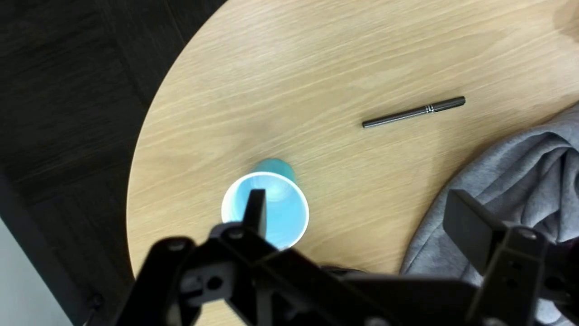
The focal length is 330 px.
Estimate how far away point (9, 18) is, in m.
1.140
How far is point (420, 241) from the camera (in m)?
0.486
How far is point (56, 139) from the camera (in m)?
1.259
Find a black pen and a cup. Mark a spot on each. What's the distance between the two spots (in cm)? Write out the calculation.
Black pen: pixel (411, 112), depth ≈ 44.0 cm
Cup: pixel (287, 210), depth ≈ 42.7 cm
Difference across the image ≈ 20.9 cm
Depth difference = 44.0 - 42.7 = 1.3 cm
Total distance = √(difference across the image² + depth difference²) = √(20.9² + 1.3²) = 20.9 cm
